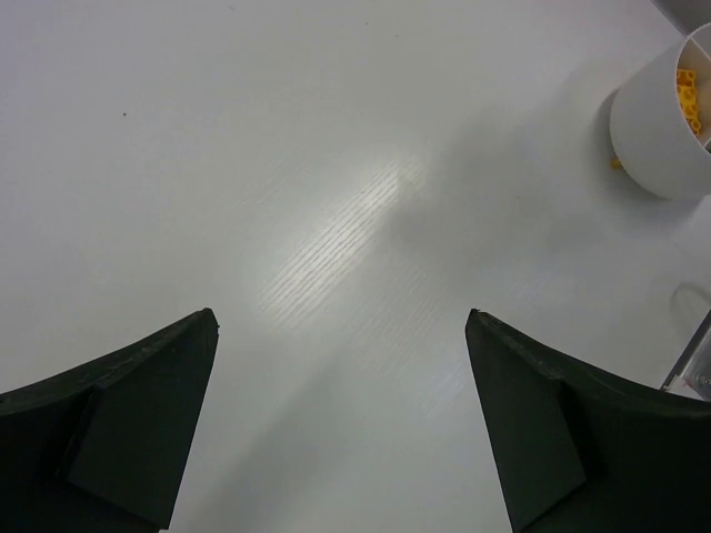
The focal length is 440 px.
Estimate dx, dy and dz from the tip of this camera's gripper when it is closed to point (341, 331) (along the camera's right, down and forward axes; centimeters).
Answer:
(-0.9, 3.7, 22.3)

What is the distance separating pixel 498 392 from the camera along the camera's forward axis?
117 millimetres

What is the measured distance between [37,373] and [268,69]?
1.019 ft

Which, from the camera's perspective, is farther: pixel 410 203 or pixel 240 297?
pixel 410 203

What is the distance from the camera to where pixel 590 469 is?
0.071m

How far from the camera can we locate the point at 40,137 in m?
0.344

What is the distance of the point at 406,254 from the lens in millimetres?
395

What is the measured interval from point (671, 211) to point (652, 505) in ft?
1.686

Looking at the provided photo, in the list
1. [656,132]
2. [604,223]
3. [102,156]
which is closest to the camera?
[102,156]

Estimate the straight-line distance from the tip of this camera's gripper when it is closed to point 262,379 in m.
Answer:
0.228

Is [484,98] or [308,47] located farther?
[484,98]

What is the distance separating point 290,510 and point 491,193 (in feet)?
1.087

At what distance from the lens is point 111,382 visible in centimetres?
8.8

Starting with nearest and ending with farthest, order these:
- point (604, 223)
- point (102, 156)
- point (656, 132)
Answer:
point (102, 156)
point (656, 132)
point (604, 223)

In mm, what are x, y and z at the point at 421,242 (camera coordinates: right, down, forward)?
(57, -22, 400)

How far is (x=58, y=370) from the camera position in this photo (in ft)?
1.059

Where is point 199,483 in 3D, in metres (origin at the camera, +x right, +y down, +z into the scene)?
(-0.123, 0.167, 0.332)

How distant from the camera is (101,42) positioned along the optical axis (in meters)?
0.364

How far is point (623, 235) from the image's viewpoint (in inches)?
17.71

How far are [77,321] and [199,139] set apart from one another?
0.175 m

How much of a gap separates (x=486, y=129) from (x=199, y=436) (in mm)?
380

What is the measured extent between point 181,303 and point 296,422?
133 mm

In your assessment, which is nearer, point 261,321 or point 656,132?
point 261,321

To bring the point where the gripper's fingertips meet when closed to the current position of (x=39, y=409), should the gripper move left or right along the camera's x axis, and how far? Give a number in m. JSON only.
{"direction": "left", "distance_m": 0.045}

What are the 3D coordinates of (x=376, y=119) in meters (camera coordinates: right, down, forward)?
(0.015, -0.139, 0.408)

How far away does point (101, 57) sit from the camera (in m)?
0.362

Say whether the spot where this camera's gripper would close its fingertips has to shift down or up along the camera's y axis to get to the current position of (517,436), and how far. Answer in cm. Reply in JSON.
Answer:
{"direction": "down", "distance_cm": 2.2}
